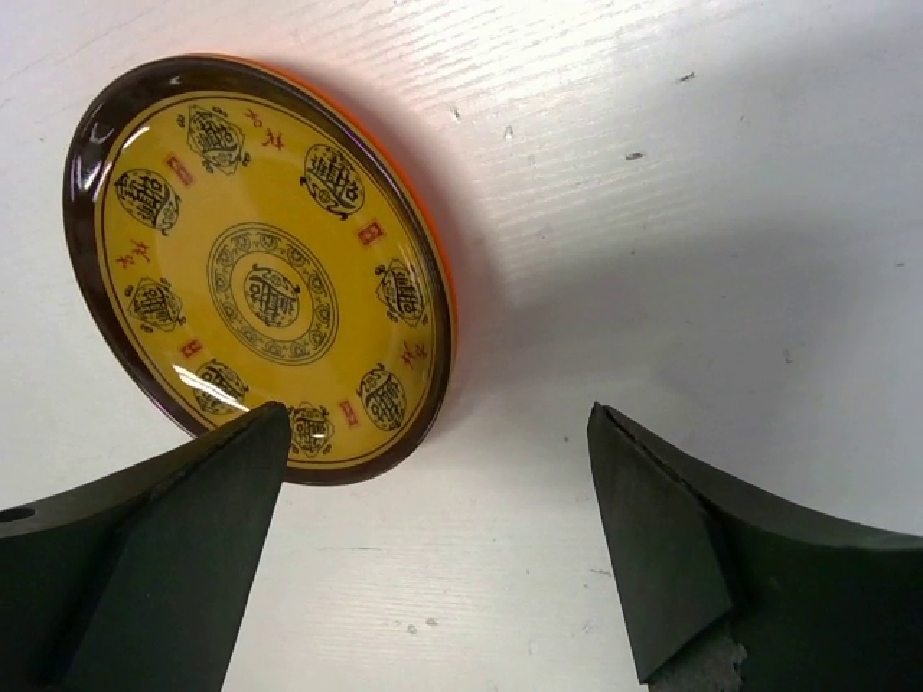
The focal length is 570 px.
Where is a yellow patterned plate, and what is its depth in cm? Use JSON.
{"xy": [257, 260], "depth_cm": 19.7}
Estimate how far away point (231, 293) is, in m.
0.208
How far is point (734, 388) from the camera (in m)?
0.172
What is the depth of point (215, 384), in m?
0.228
